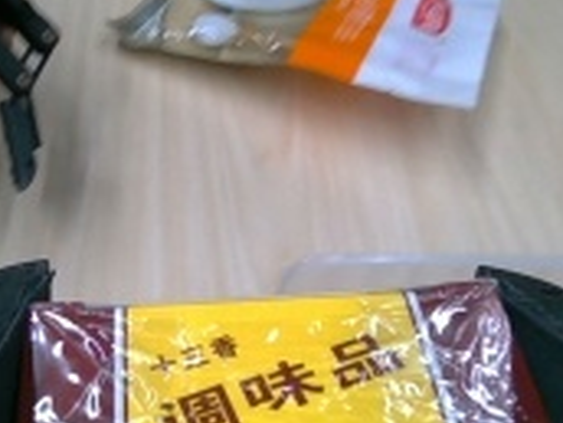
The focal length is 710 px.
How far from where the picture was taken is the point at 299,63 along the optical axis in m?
0.38

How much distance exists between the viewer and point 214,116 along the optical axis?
39.6 centimetres

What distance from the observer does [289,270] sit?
33.6 centimetres

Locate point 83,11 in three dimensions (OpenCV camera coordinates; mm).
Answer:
(-122, -123, 433)

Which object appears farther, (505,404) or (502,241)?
(502,241)

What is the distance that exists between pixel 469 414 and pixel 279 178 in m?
0.30

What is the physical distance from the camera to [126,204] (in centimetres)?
34.5

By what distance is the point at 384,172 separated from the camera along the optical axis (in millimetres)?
391

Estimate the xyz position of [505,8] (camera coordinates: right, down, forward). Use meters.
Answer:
(0.149, -0.136, 0.513)

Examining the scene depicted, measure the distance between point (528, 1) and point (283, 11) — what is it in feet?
0.65

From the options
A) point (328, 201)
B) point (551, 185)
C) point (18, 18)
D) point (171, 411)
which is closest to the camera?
point (171, 411)

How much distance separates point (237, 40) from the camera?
39.4cm

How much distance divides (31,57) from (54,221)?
0.250 ft

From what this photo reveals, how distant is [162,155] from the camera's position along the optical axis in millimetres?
370

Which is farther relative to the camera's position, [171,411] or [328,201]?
[328,201]

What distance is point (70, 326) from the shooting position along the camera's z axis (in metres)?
0.07

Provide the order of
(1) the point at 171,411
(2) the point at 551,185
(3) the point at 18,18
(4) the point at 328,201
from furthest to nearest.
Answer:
(2) the point at 551,185 → (4) the point at 328,201 → (3) the point at 18,18 → (1) the point at 171,411

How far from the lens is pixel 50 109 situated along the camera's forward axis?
0.38 metres

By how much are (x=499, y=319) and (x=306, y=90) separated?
35.1 cm

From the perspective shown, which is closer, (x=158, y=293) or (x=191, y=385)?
(x=191, y=385)

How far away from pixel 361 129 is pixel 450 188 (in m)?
0.06

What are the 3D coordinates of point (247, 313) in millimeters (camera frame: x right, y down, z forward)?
(-4, 11, 74)
